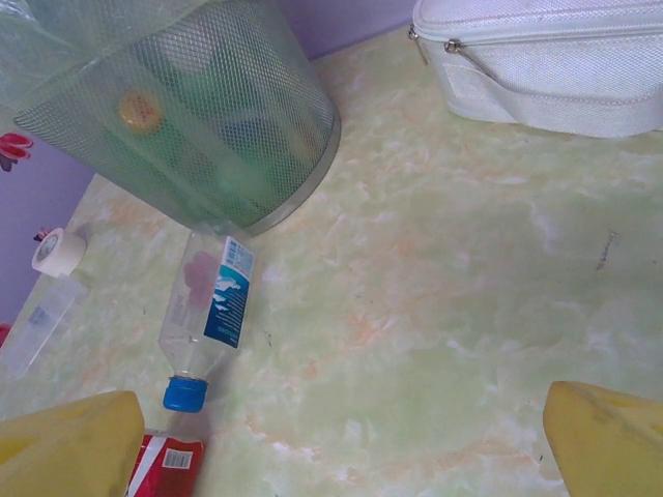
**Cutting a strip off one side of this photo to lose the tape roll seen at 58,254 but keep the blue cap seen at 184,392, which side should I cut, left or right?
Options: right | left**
left

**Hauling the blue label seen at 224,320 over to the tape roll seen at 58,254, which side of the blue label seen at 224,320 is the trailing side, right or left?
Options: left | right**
right

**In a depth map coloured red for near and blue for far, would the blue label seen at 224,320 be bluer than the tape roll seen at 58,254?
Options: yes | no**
no

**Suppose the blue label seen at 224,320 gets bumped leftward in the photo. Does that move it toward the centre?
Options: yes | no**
no

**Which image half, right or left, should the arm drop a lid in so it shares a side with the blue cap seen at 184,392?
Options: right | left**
left

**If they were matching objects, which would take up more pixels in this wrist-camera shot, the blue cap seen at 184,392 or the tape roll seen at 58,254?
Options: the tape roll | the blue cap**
the blue cap

